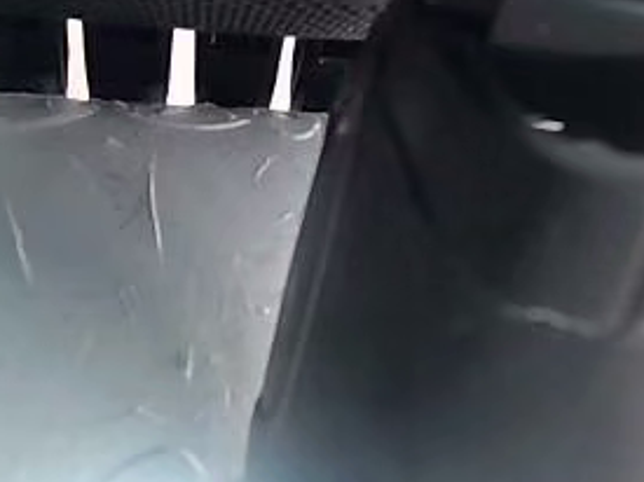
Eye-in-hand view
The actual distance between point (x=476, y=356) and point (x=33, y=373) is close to 54 millimetres.
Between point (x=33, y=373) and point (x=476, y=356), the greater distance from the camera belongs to point (x=33, y=373).
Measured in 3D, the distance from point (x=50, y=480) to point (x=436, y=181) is 58 millimetres.
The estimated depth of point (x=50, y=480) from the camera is 82 millimetres.
